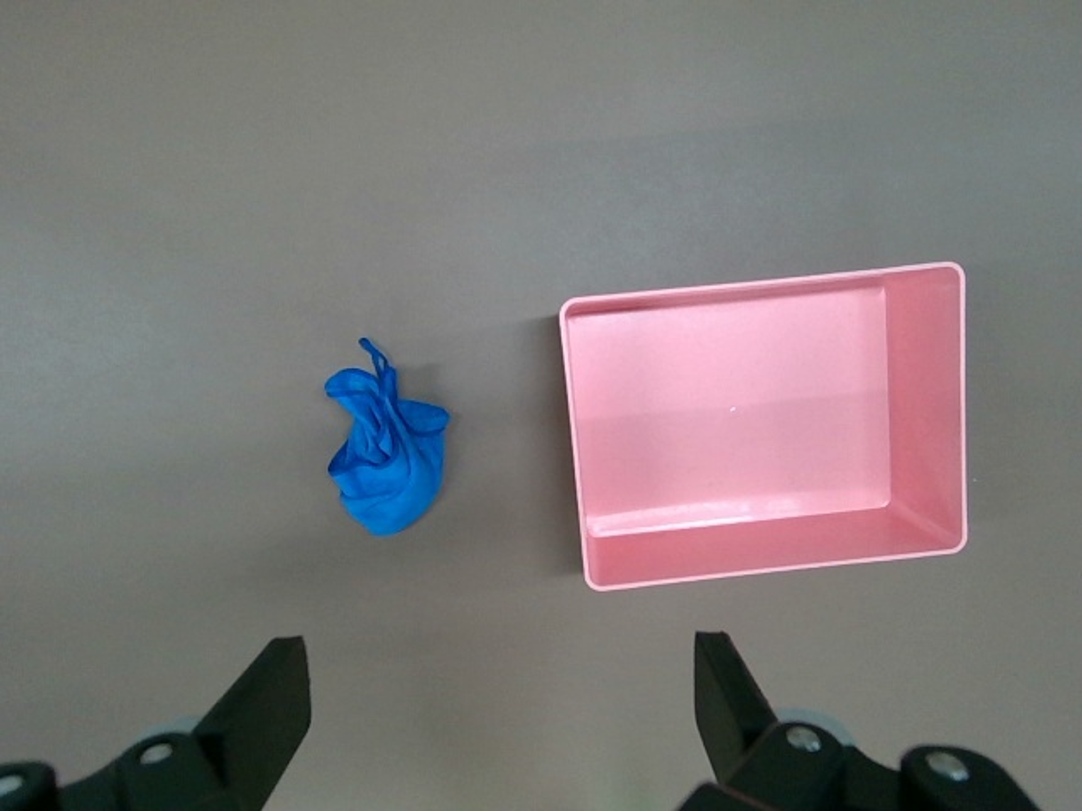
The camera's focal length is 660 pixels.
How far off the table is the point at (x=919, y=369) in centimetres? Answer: 3.5
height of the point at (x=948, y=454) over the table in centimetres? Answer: 6.7
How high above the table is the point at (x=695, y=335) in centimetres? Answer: 0.0
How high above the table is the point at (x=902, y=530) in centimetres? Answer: 4.4
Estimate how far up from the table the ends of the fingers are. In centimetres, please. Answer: 45.8
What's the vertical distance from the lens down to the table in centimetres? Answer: 61.1
